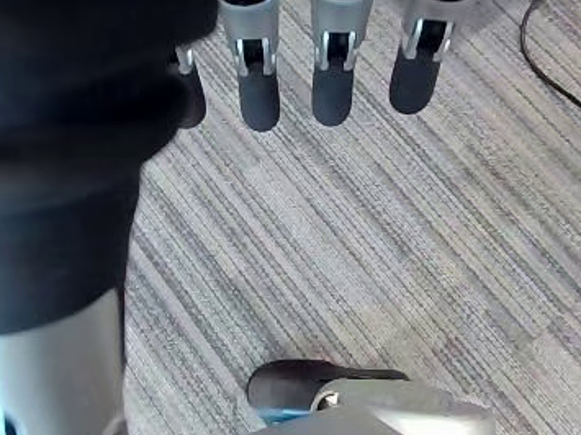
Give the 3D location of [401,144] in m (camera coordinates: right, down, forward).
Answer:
(0.125, -0.082, 0.588)

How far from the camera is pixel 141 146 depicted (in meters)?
0.059

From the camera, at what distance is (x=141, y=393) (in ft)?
1.787

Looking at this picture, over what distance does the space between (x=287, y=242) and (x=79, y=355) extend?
1.653 feet

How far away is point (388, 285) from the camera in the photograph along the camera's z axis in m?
0.555

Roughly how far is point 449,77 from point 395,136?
95mm

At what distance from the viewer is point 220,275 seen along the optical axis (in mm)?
566

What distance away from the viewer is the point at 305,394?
488mm

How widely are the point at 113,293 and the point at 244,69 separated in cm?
11.8

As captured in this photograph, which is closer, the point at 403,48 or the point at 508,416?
the point at 403,48

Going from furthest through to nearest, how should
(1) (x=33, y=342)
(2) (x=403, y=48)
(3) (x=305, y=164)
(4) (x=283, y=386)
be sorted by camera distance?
1. (3) (x=305, y=164)
2. (4) (x=283, y=386)
3. (2) (x=403, y=48)
4. (1) (x=33, y=342)

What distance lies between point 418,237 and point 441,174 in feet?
0.252

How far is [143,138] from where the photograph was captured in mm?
58

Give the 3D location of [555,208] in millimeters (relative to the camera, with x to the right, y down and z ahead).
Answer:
(283, -9, 565)

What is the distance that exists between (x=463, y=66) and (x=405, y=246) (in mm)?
223

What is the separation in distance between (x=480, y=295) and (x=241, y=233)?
10.35 inches

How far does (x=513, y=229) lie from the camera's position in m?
0.562

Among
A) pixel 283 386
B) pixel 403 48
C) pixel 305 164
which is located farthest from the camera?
pixel 305 164

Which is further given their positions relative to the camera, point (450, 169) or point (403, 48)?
point (450, 169)

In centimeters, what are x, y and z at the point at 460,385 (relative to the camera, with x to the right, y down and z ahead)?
(17.3, 17.1, 53.3)

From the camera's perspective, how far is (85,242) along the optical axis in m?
0.060

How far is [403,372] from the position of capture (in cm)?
53.7

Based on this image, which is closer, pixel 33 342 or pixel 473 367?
pixel 33 342
